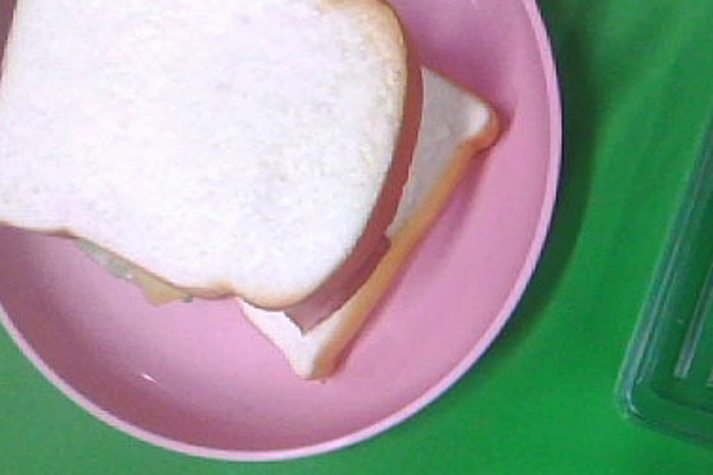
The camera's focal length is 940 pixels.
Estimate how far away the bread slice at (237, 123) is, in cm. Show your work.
True size ≈ 13.1 cm
Edges: (3, 60), (407, 170)
Apparent size = √((407 − 3)² + (170 − 60)²) = 419 px
Depth = focal length × true size ÷ apparent size = 940 × 13.1 ÷ 419 = 29.4 cm
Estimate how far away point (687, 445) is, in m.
0.316
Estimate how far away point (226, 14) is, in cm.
28.1
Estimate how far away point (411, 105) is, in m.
0.277
